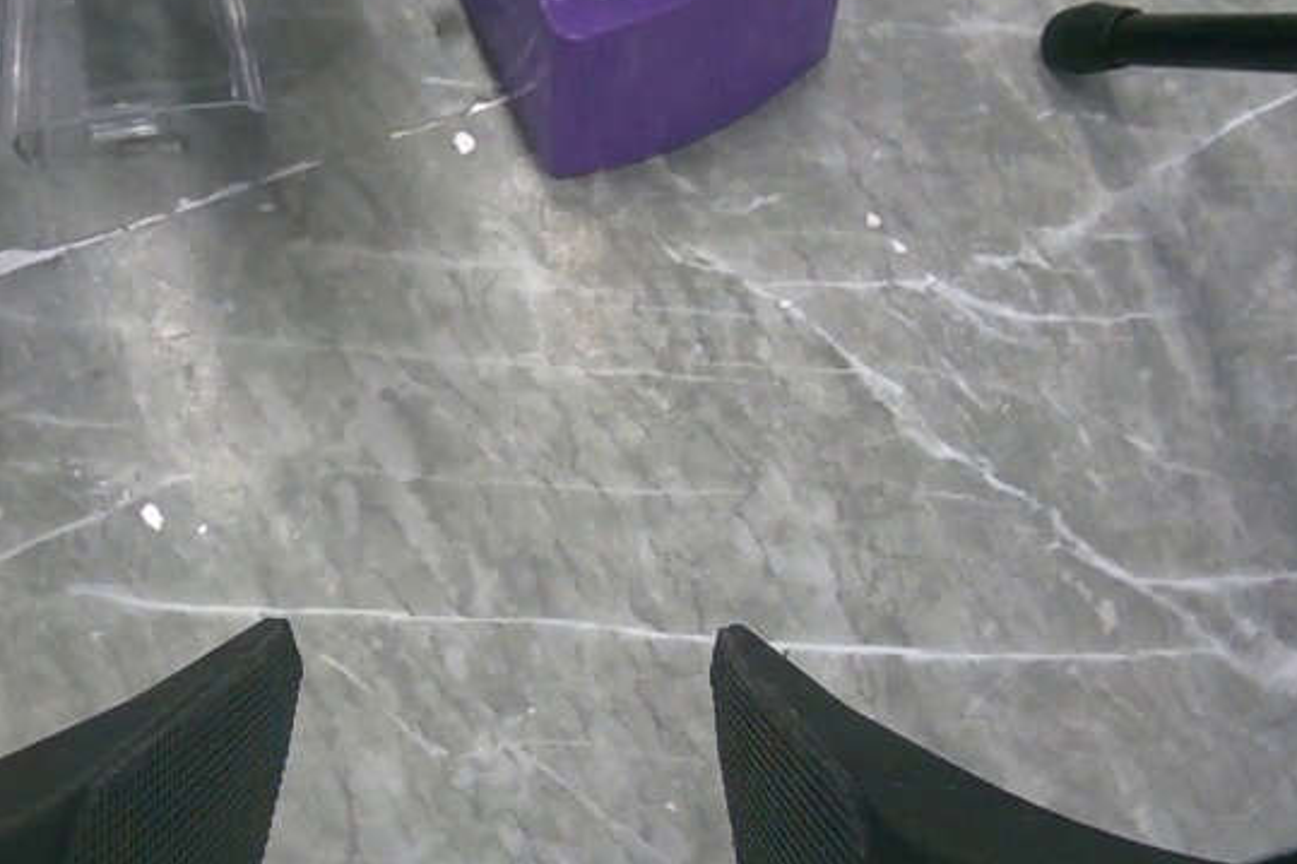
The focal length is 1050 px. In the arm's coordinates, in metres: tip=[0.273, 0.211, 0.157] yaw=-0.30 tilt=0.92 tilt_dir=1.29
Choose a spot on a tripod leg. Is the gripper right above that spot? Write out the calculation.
Tripod leg: at (1276, 39)
Going straight down, the gripper lands at: (534, 606)
Gap right in the image: about 0.172 m
Gap up in the image: about 0.132 m
Image right, in the arm's axes = (cos(yaw), sin(yaw)) = (cos(-0.30), sin(-0.30)) = (0.955, -0.296)
Image up, in the arm's axes = (-sin(yaw), cos(yaw)) = (0.296, 0.955)
Move = gap right * image right + gap up * image up = 0.172 * (0.955, -0.296) + 0.132 * (0.296, 0.955) = (0.203, 0.075) m
Goal = tip + move = (0.273, 0.211) + (0.203, 0.075) = (0.476, 0.286) m
Distance to move = sqrt(0.203^2 + 0.075^2) = 0.216 m
Lined up (within 0.02 m)? 0.216 >= 0.02, so no
